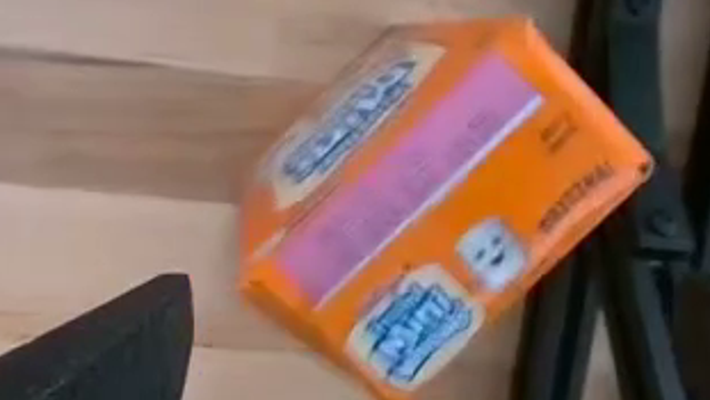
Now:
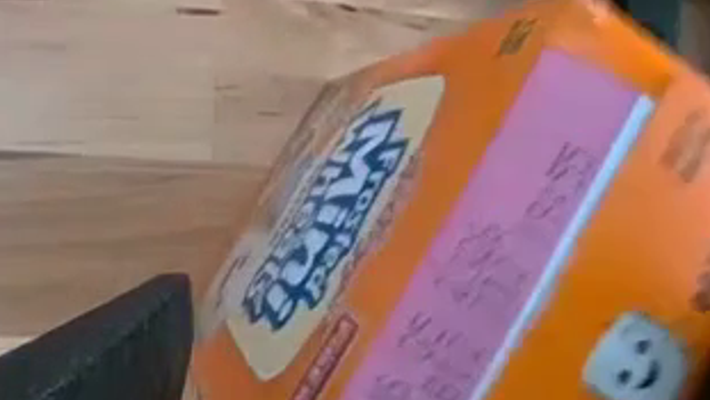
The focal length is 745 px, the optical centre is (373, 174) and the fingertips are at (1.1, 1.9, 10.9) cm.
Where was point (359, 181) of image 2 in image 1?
[375, 102]
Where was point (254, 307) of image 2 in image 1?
[290, 167]
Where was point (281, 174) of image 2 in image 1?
[335, 87]
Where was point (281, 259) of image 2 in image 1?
[318, 140]
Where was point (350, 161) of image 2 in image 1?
[377, 87]
